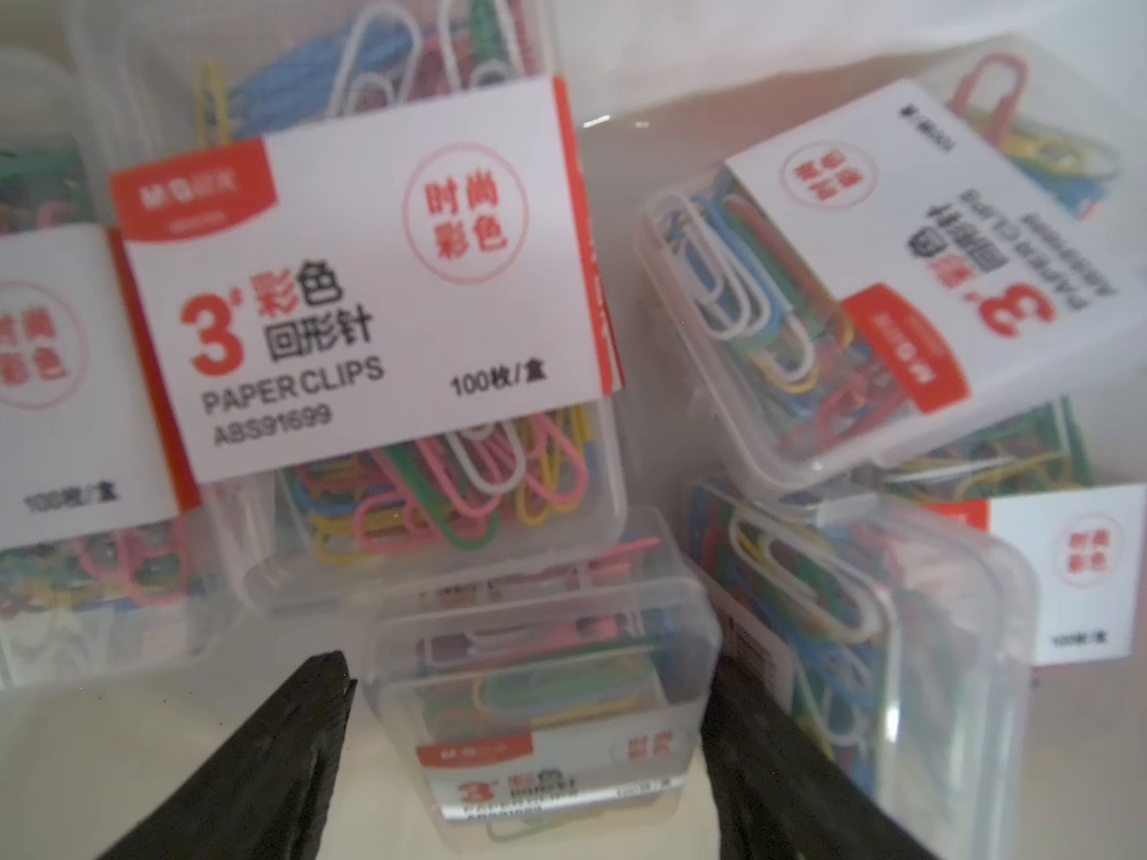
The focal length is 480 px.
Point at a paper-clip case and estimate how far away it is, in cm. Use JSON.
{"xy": [538, 679], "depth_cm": 7.1}
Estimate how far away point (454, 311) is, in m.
0.051
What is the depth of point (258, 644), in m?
0.115
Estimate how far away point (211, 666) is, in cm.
11.5
